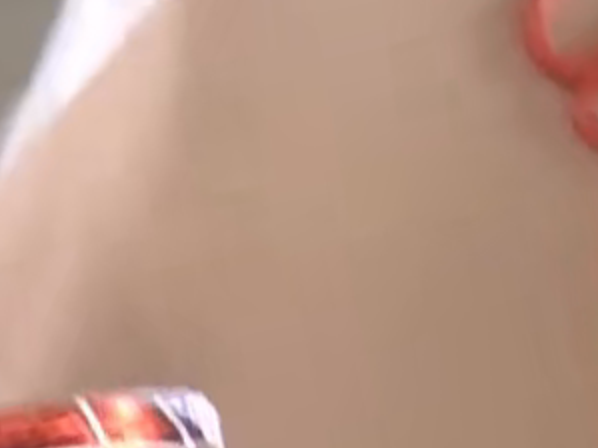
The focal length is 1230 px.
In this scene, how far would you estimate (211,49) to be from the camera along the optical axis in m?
0.432

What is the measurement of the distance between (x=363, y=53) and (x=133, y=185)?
0.095 metres

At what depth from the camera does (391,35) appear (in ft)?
1.456

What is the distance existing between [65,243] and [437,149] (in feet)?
0.436

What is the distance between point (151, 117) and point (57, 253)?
5.5cm

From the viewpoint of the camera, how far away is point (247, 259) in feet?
1.402

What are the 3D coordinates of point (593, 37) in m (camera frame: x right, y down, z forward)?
(0.106, -0.067, 0.444)

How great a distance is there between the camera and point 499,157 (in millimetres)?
434

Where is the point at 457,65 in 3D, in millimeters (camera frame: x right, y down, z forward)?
(57, -57, 442)

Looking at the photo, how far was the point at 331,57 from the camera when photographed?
1.445 ft

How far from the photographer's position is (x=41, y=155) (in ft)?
1.347

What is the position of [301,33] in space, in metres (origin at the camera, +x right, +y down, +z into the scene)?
(0.001, -0.068, 0.442)

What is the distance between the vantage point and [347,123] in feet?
1.429

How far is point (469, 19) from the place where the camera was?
0.446m

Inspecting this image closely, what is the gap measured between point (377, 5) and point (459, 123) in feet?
0.172

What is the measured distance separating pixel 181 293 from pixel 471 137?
4.56 inches

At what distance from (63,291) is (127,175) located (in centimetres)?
4.4

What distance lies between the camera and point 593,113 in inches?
17.13
